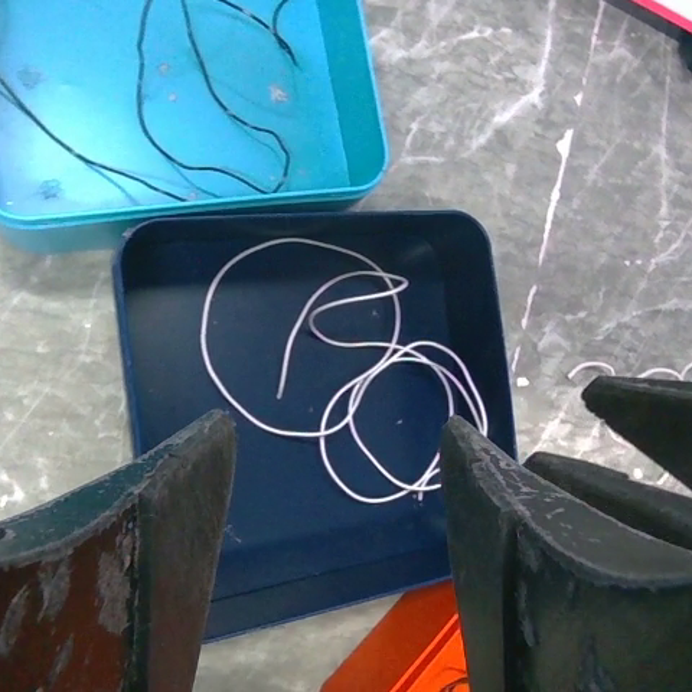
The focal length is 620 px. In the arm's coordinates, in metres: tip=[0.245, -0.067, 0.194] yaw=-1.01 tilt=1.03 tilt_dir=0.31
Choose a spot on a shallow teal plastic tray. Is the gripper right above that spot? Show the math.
Shallow teal plastic tray: at (59, 43)
Where the gripper would land: (211, 414)
Gap right in the picture ≈ -0.081 m
Gap up in the picture ≈ 0.182 m
Picture right, in the arm's axes = (cos(yaw), sin(yaw)) = (cos(-1.01), sin(-1.01)) = (0.532, -0.847)
Picture up, in the arm's axes = (-sin(yaw), cos(yaw)) = (0.847, 0.532)
Move = gap right × picture right + gap up × picture up = -0.081 × (0.532, -0.847) + 0.182 × (0.847, 0.532) = (0.111, 0.165) m
Target = tip + move = (0.245, -0.067) + (0.111, 0.165) = (0.356, 0.098) m
Distance to move = √(0.111² + 0.165²) = 0.199 m
Lined up (within 0.02 m)? 0.199 ≥ 0.02, so no
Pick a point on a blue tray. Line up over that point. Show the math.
Blue tray: at (323, 551)
Where the gripper would land: (211, 414)
Gap right in the picture ≈ 0.062 m
Gap up in the picture ≈ -0.073 m
Picture right, in the arm's axes = (cos(yaw), sin(yaw)) = (cos(-1.01), sin(-1.01)) = (0.532, -0.847)
Picture up, in the arm's axes = (-sin(yaw), cos(yaw)) = (0.847, 0.532)
Move = gap right × picture right + gap up × picture up = 0.062 × (0.532, -0.847) + (-0.073) × (0.847, 0.532) = (-0.029, -0.091) m
Target = tip + move = (0.245, -0.067) + (-0.029, -0.091) = (0.216, -0.158) m
Distance to move = √((-0.029)² + (-0.091)²) = 0.096 m
Already lined up (within 0.02 m)? 0.096 ≥ 0.02, so no
